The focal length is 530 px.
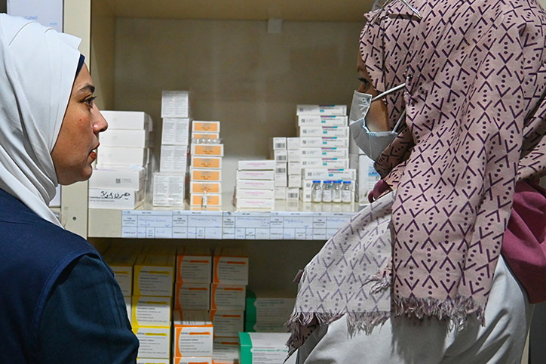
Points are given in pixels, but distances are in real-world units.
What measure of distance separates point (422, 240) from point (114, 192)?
38.4 inches

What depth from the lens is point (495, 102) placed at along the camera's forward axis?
0.86 metres

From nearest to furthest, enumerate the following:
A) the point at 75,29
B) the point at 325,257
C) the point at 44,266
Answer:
the point at 44,266
the point at 325,257
the point at 75,29

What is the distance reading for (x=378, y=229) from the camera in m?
0.96

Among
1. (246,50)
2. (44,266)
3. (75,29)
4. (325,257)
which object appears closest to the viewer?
(44,266)

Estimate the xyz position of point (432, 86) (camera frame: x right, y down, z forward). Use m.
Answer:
(0.29, -0.17, 0.97)

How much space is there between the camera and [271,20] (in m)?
1.98

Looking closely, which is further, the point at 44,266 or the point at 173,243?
the point at 173,243

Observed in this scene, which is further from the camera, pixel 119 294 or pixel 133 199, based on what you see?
pixel 133 199

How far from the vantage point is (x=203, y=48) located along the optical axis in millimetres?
2013

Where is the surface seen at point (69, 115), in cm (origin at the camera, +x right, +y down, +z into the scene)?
(-40, -13, 101)

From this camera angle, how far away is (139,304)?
166 cm

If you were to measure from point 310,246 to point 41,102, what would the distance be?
1.35 meters

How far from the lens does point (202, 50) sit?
2013 mm

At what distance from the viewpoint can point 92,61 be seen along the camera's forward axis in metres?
1.58

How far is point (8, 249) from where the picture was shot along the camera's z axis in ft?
2.61

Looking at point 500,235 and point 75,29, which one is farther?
point 75,29

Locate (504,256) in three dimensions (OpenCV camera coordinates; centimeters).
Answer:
(40, 13, 94)

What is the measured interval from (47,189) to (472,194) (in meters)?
0.78

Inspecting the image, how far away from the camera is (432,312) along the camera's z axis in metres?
0.85

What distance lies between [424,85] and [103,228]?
38.4 inches

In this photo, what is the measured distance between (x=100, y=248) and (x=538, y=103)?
1.45 m

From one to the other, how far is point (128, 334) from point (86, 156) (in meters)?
0.39
